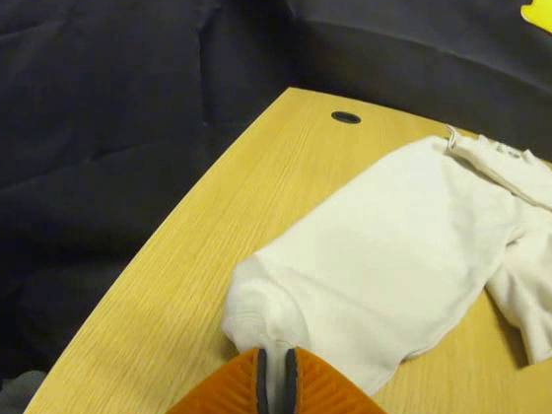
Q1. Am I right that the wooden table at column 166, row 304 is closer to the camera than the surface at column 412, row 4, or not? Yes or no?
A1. Yes.

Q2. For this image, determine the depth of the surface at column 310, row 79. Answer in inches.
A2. 26.3 inches.

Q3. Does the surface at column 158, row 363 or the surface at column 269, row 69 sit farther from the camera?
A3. The surface at column 269, row 69.

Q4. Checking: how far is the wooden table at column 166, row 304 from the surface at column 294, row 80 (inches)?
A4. 25.4 inches.

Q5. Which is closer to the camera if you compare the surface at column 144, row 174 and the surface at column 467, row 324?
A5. The surface at column 467, row 324.

